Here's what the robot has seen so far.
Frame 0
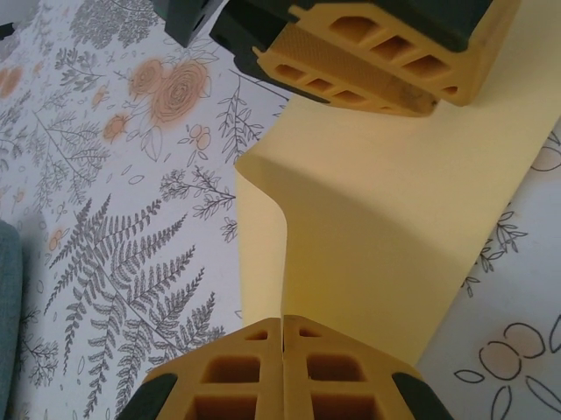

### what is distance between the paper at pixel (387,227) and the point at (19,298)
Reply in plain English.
Close to 221 millimeters.

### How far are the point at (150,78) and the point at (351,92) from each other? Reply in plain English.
It comes to 157 millimeters.

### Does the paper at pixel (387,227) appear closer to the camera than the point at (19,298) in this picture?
Yes

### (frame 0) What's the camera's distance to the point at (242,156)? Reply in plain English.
About 158 millimeters from the camera.

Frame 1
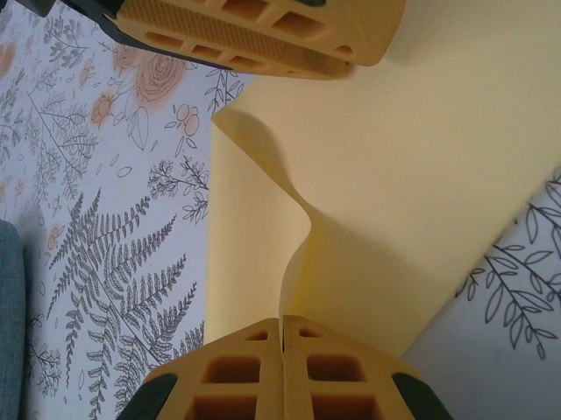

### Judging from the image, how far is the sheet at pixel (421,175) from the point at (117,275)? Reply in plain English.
137 millimeters or so.

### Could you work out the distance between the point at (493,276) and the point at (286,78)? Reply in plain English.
That's roughly 86 millimeters.

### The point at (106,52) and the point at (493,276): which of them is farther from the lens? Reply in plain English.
The point at (106,52) is farther.

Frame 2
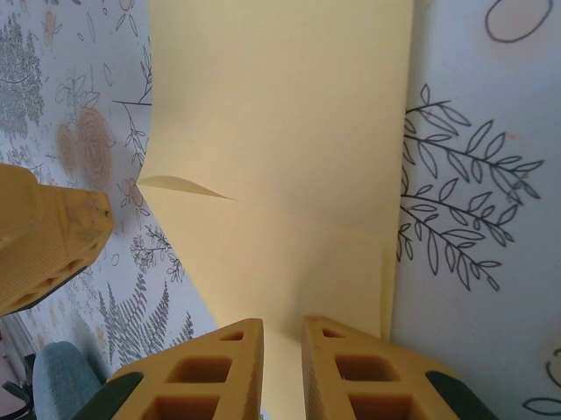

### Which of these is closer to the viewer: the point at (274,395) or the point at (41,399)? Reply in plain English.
The point at (274,395) is closer to the camera.

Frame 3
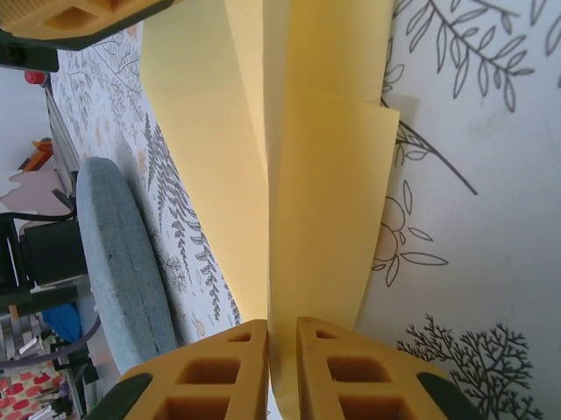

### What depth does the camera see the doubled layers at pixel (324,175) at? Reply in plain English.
Approximately 78 millimeters.

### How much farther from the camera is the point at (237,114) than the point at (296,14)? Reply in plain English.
The point at (237,114) is 32 millimeters farther back.

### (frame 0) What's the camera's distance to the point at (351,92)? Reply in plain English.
Close to 124 millimeters.

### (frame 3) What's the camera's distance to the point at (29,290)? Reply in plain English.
Somewhere near 335 millimeters.

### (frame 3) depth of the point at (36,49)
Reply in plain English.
It's roughly 106 millimeters from the lens.

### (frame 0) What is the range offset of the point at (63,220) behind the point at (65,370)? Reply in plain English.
Looks like 47 millimeters.

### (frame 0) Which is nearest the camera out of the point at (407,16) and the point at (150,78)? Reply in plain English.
That would be the point at (407,16).

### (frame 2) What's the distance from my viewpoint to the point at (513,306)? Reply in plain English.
Around 61 millimeters.

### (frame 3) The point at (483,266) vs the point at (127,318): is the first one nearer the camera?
Yes

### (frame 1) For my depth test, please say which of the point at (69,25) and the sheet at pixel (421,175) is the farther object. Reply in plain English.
Probably the point at (69,25).

